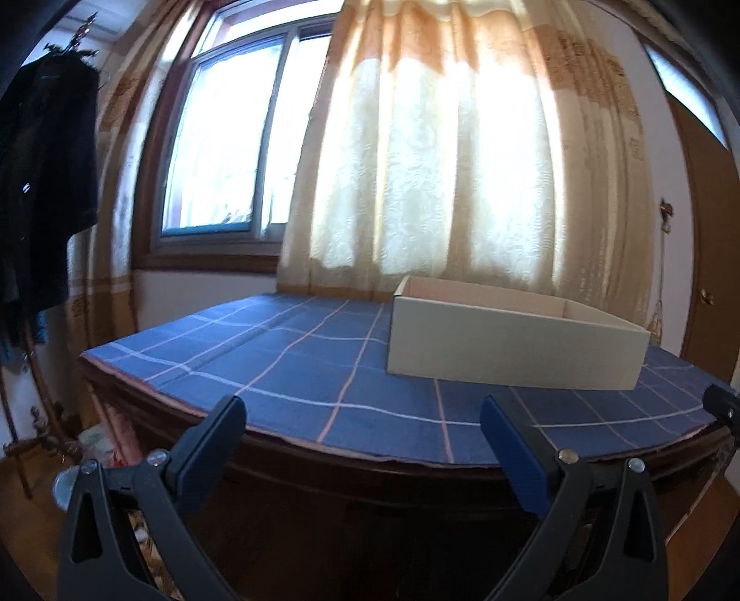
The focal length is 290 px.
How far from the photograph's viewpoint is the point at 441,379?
29.4 centimetres

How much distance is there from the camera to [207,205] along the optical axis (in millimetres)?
907

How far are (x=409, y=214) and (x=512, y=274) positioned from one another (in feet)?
1.00

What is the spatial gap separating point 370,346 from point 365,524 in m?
0.24

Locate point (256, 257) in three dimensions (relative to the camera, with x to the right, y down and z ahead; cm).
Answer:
(-31.6, -17.4, 79.2)

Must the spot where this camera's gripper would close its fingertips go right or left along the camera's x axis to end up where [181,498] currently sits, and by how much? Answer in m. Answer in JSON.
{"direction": "left", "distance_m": 0.047}

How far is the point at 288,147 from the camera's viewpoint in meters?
0.79

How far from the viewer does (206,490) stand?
0.07m

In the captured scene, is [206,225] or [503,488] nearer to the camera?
[503,488]

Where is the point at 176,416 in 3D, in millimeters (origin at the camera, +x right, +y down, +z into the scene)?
(-153, 83, 186)

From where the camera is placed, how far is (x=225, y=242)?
34.17 inches

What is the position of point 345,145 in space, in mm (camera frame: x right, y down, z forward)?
(-44, -440, 633)

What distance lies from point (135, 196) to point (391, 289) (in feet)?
3.74

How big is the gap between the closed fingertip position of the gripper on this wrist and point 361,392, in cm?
13.0

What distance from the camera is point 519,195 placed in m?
0.58

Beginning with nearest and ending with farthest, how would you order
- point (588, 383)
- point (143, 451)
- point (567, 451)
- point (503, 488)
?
1. point (567, 451)
2. point (503, 488)
3. point (588, 383)
4. point (143, 451)

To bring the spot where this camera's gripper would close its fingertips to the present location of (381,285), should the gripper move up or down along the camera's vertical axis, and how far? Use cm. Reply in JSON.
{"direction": "up", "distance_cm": 11.4}

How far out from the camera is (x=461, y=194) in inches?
23.98

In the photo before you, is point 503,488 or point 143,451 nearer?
point 503,488

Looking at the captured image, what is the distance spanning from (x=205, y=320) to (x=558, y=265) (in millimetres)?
815

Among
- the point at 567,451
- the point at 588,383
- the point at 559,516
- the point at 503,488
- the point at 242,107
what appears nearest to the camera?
the point at 559,516

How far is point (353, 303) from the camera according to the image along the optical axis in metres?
0.68

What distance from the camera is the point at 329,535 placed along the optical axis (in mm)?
238

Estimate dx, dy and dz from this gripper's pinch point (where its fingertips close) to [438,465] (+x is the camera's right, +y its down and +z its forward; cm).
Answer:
(4.9, 6.2, 3.0)

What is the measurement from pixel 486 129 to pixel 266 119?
70.7 centimetres

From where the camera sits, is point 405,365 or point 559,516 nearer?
point 559,516

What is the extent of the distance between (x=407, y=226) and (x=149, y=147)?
118.2 centimetres
